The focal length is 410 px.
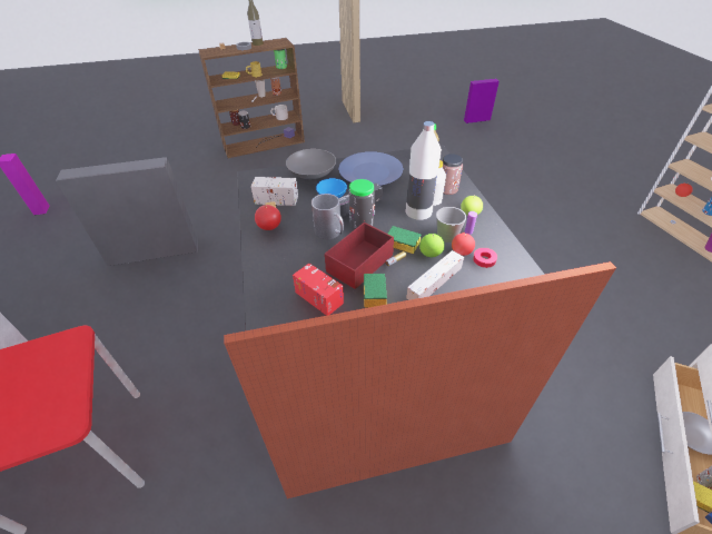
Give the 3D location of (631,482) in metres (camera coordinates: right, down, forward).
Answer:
(0.991, 0.775, 1.489)

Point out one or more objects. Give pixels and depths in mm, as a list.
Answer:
- box (435,276): 1117 mm
- mug (327,218): 1243 mm
- plate (371,167): 1593 mm

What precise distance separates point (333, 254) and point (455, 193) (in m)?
0.558

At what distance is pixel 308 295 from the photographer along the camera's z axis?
1092mm

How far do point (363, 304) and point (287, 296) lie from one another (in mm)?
209

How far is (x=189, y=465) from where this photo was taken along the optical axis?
154.9cm

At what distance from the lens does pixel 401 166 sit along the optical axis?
1.564 meters

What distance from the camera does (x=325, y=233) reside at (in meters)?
1.282

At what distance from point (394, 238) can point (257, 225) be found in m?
0.436

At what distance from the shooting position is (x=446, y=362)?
1050mm

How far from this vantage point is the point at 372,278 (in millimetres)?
1123

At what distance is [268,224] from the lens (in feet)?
4.233

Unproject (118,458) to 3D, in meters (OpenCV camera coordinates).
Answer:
(-0.772, 0.624, 1.345)

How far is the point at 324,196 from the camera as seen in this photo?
128.3 centimetres

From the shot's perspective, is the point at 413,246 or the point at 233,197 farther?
the point at 233,197

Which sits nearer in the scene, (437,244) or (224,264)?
(437,244)

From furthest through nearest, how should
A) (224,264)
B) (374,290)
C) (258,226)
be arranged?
(224,264) → (258,226) → (374,290)

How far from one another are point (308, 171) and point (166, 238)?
1.133m
